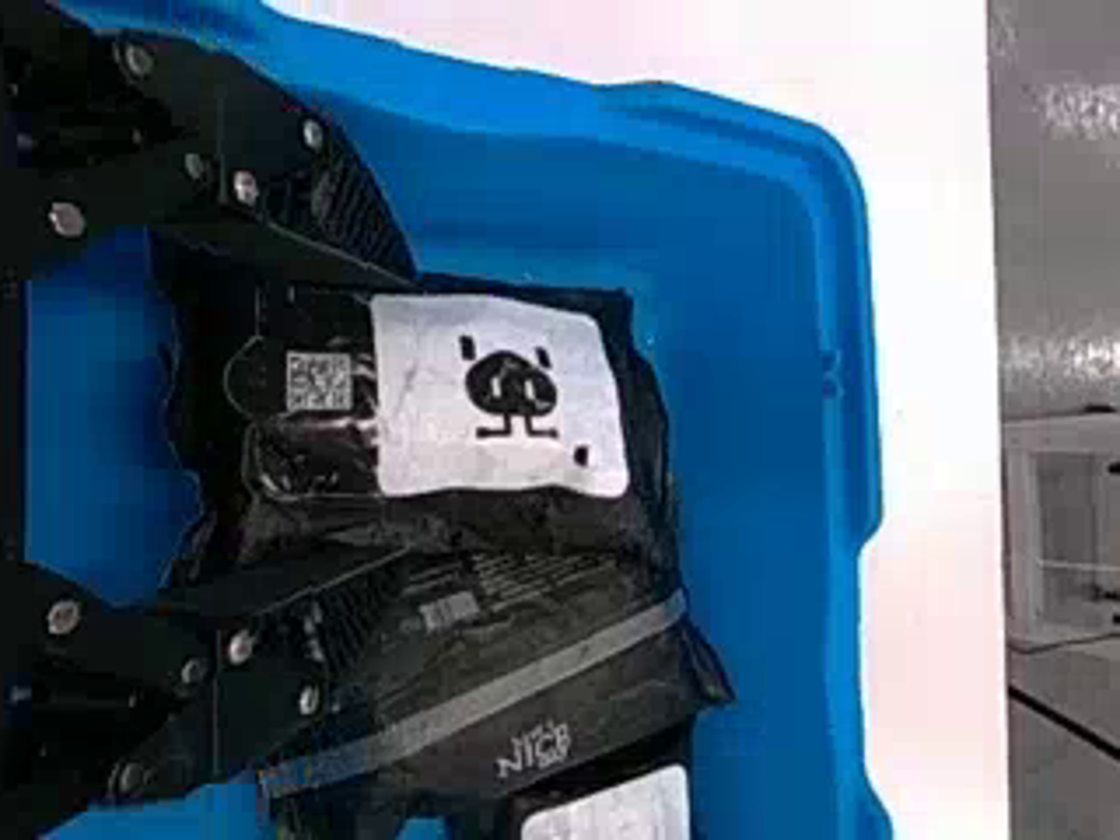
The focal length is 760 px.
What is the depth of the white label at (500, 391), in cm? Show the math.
Actual size ≈ 4.9 cm
Opposite edges: (500, 299), (500, 488)
Size in pixels = 488 - 299 = 189 px
Depth = focal length · actual size / size in pixels = 760 · 4.9 / 189 = 19.7 cm
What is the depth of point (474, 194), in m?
0.197
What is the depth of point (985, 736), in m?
0.384
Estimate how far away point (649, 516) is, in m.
0.224
